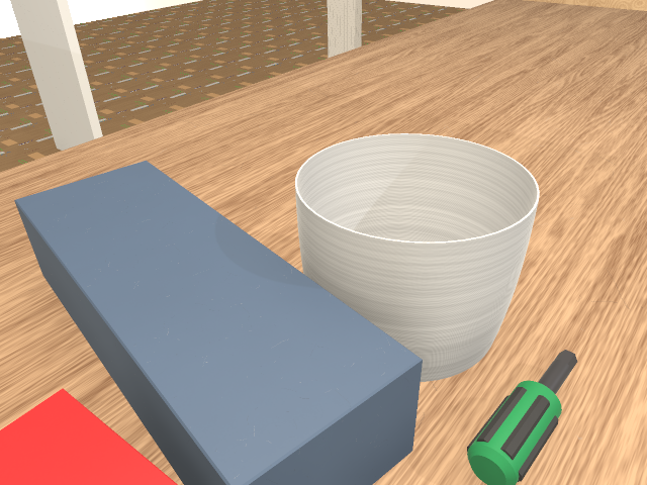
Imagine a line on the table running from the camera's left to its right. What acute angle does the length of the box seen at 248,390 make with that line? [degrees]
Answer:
about 50 deg
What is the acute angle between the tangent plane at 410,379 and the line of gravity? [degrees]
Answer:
about 0 deg
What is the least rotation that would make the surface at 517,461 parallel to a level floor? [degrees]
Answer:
about 53 deg
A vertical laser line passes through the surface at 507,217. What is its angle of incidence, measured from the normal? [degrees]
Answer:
about 88 deg
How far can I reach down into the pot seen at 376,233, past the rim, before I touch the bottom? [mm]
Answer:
about 86 mm
